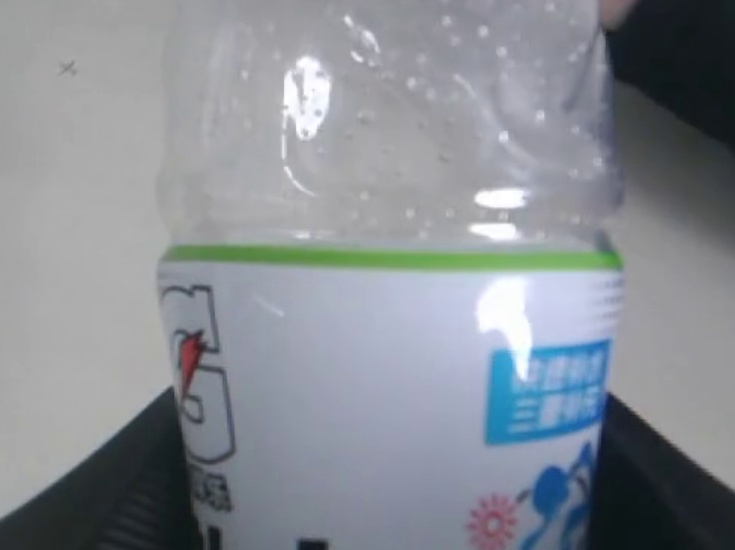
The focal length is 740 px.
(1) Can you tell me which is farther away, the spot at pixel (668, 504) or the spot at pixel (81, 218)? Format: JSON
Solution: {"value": "spot at pixel (81, 218)"}
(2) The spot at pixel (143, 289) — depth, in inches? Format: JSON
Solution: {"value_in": 14.0}
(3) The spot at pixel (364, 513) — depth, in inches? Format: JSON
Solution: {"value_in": 3.0}
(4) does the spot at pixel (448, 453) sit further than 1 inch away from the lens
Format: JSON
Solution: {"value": true}
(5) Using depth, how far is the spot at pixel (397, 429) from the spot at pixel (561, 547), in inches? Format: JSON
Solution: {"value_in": 1.0}
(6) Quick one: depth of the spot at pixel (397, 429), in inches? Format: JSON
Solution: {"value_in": 2.9}
